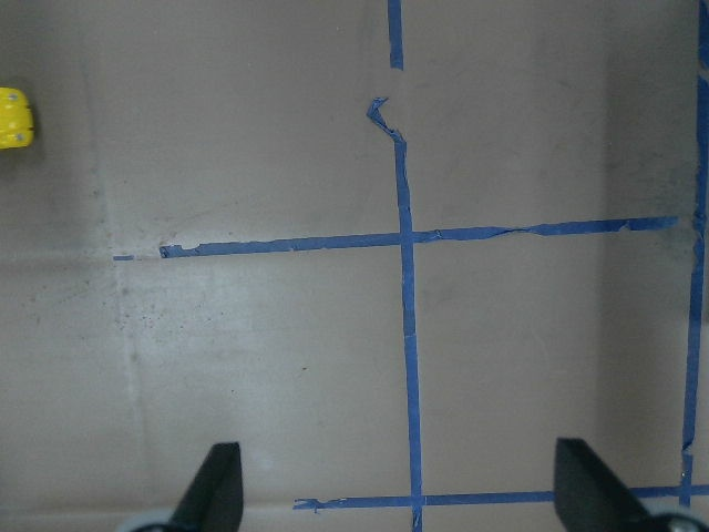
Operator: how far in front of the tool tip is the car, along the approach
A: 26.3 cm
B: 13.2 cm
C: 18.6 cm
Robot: A
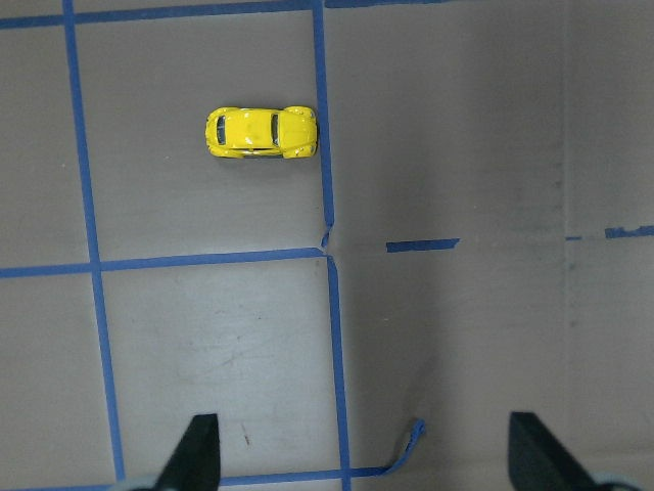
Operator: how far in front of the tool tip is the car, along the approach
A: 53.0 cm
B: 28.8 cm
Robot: B
